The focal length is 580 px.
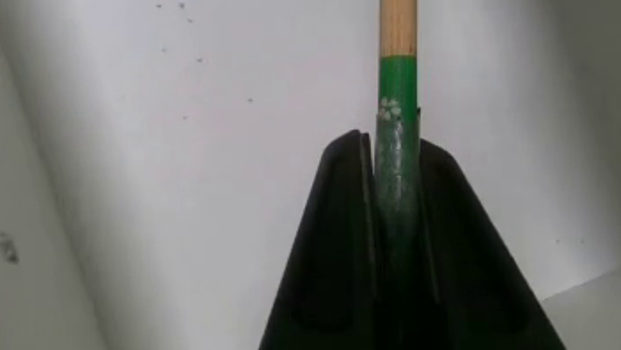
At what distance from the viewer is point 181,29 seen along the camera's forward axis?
264mm

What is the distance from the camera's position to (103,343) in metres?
0.246

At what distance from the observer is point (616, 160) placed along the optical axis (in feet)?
0.898

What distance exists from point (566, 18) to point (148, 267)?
23.1 centimetres

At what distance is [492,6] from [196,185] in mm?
165

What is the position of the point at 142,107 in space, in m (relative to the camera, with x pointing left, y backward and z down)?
(0.074, -0.259, -0.030)

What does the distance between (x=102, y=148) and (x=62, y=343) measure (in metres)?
0.085

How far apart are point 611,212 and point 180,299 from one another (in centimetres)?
20.7

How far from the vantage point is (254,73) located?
10.46 inches

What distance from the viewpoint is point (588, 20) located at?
278 millimetres

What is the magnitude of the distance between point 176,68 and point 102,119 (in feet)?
0.129

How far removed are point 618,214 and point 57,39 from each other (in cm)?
27.2

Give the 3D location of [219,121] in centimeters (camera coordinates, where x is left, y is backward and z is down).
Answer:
(4.1, -26.3, -2.4)

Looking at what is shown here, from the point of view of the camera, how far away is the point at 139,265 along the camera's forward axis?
0.836 ft

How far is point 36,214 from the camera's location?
22.8 cm

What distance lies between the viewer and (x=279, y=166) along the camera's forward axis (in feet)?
0.864

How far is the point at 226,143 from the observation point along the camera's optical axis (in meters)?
0.262

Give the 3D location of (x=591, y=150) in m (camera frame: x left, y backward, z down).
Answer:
(-0.138, -0.274, -0.012)
